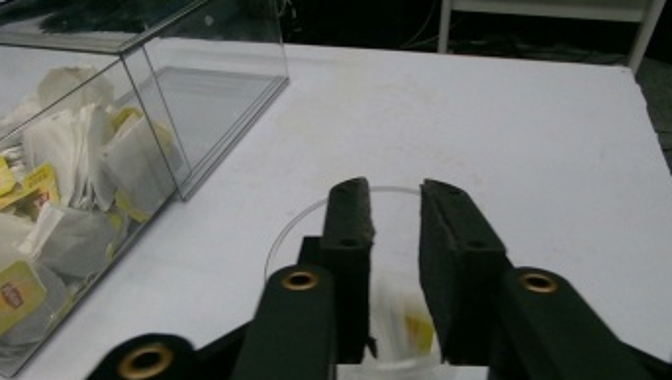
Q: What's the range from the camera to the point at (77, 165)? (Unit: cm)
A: 24.7 cm
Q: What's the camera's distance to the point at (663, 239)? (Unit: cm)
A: 24.2 cm
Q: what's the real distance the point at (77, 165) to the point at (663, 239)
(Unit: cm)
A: 34.4 cm
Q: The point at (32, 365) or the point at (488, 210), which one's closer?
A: The point at (32, 365)
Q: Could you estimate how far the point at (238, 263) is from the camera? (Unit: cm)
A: 25.9 cm
